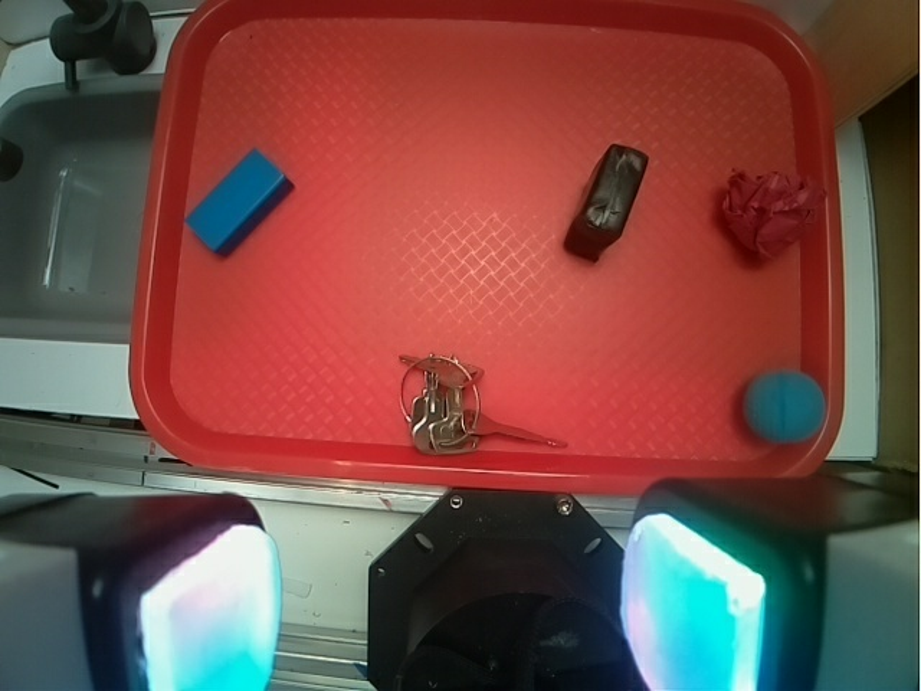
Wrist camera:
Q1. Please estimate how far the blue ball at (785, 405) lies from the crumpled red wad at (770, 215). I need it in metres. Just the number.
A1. 0.104

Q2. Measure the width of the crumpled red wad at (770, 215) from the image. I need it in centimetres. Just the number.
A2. 4.8

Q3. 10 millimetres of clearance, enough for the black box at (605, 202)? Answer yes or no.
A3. No.

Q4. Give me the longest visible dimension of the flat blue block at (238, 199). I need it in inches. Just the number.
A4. 2.5

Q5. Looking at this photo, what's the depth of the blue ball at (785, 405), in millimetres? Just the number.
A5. 251

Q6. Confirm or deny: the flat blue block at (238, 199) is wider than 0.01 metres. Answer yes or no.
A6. Yes.

